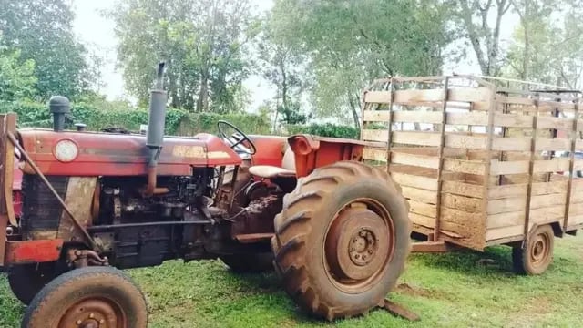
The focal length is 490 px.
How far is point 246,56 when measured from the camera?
76.5 ft

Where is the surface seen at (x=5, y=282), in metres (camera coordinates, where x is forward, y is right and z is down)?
(3.89, -2.27, 0.94)

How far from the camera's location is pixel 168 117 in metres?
14.3

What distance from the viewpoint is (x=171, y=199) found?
10.8 ft

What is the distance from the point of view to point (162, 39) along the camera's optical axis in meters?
20.7

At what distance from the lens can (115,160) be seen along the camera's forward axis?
2920 millimetres

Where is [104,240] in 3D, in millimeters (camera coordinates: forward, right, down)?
(3035, -1156, 475)

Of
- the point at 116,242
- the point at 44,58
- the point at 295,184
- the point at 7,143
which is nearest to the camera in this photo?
the point at 7,143

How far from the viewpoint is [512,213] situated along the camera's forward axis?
4688 millimetres

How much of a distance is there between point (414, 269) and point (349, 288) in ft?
5.21

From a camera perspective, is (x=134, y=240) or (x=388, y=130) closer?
(x=134, y=240)

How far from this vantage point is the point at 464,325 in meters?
3.49

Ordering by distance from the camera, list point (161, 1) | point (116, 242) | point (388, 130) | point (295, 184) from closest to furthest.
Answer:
point (116, 242) → point (295, 184) → point (388, 130) → point (161, 1)

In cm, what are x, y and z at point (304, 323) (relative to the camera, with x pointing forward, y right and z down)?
(334, 9, 109)

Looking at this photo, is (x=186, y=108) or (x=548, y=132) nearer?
(x=548, y=132)

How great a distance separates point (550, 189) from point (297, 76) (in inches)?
801

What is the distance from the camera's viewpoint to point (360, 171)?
3.53 metres

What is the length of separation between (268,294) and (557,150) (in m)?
3.38

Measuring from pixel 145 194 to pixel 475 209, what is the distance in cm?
297

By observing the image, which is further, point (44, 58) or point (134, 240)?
point (44, 58)

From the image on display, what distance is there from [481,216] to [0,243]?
3733 millimetres

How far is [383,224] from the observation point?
3637 mm

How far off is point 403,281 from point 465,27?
16019 mm
